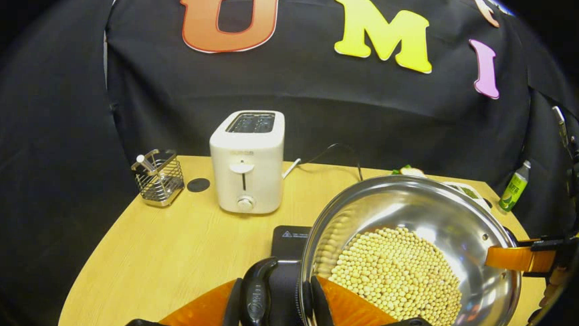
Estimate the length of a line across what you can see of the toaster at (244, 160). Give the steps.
Real span ≈ 10.7 cm
Opposite edges: (212, 160), (282, 162)
Span in pixels = √((282 - 212)² + (162 - 160)²) = 70 px
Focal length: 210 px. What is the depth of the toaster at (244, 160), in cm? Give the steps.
Distance from the camera = focal length · real span / span in pixels = 210 · 10.7 / 70 = 32.1 cm
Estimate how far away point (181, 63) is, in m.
0.477
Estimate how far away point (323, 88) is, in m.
0.552
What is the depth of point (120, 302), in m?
0.195
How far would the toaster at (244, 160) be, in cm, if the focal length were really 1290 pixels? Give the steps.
Distance from the camera = focal length · real span / span in pixels = 1290 · 10.7 / 70 = 197.2 cm
